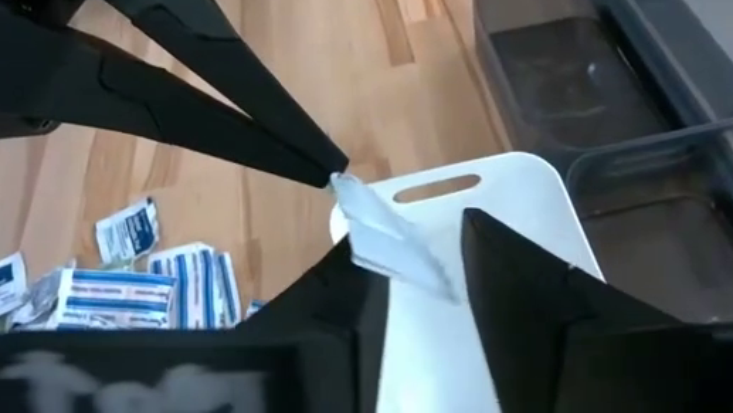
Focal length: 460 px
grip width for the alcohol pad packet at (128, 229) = 2.0 in.
